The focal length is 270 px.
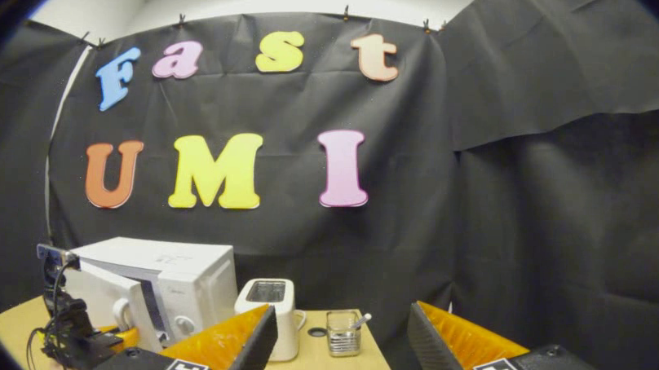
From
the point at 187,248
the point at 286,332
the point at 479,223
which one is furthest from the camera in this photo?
the point at 479,223

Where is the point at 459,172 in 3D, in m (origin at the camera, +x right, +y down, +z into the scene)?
(0.499, -0.063, 0.920)

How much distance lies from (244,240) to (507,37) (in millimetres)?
1213

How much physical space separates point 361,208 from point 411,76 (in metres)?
0.648

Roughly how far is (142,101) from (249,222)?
29.80 inches

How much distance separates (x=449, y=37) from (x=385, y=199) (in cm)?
89.1

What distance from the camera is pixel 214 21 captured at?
940 mm

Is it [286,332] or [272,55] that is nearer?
[286,332]

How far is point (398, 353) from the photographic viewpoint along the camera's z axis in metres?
0.870

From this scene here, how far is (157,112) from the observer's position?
86.4cm

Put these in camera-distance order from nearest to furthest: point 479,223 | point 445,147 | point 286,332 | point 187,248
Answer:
point 286,332, point 187,248, point 479,223, point 445,147

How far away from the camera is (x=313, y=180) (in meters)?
0.921

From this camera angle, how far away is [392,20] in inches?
40.54

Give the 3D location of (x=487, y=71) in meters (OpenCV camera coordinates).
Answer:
(0.539, -0.463, 0.712)

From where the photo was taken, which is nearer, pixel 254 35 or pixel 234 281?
pixel 234 281

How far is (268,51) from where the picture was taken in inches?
37.98

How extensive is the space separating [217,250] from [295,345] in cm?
35.8

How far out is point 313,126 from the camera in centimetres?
94.9

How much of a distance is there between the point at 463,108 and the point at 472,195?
0.371 m

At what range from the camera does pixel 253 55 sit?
3.141 feet

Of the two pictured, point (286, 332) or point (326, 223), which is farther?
point (326, 223)

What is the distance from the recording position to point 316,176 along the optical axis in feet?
3.031

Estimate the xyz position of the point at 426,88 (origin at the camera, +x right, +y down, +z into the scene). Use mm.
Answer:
(404, -469, 984)
